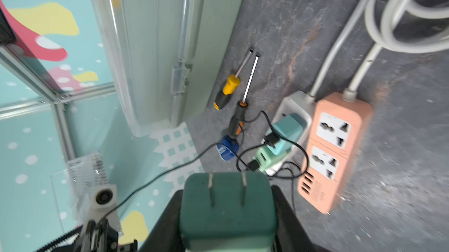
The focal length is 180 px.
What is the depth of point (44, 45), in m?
0.475
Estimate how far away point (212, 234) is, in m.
0.070
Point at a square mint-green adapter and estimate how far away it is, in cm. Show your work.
Position in the image: (228, 224)
Opposite edges: (179, 220), (276, 217)
Size in pixels = sqrt((276 - 179)^2 + (220 - 217)^2) = 97 px
Actual size: about 3.9 cm
Distance = focal length * actual size / size in pixels = 180 * 3.9 / 97 = 7.2 cm
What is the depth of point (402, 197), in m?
0.202
